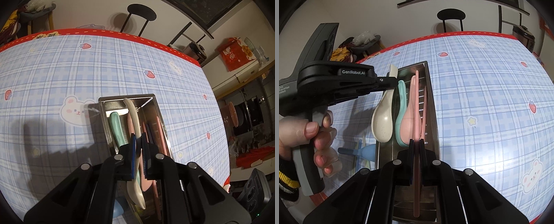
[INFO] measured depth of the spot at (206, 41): 109 centimeters.
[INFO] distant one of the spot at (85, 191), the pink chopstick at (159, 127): The pink chopstick at (159, 127).
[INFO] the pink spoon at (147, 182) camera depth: 14 centimeters.
